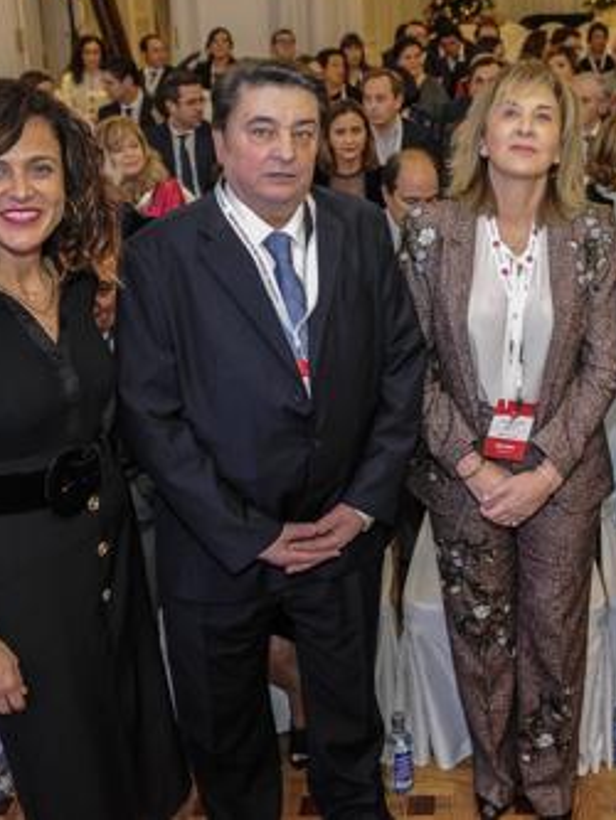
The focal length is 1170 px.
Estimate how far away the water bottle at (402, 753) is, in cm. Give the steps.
Opposite edges: (399, 711), (402, 794)
True size ≈ 21.8 cm
Size in pixels = √((402 − 399)² + (794 − 711)²) = 83 px
Distance = focal length × true size / size in pixels = 1170 × 21.8 / 83 = 307.3 cm
